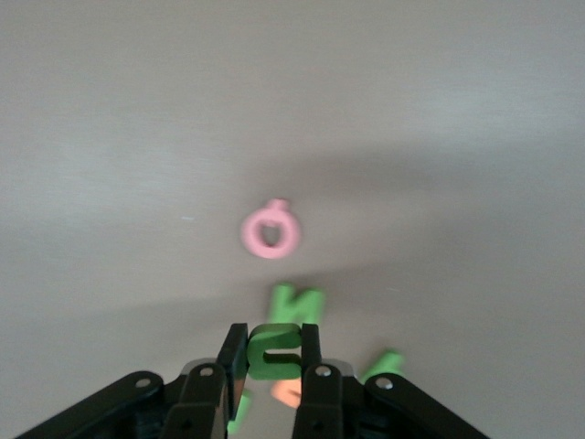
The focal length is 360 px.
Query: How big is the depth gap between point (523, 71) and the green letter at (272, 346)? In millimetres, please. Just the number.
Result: 77
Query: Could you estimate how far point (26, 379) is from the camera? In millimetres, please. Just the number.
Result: 239
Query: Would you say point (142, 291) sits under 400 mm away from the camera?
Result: yes
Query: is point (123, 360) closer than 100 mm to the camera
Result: no
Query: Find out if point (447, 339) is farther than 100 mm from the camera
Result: yes
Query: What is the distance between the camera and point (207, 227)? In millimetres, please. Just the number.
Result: 231
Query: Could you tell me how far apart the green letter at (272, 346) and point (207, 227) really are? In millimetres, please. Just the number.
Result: 106
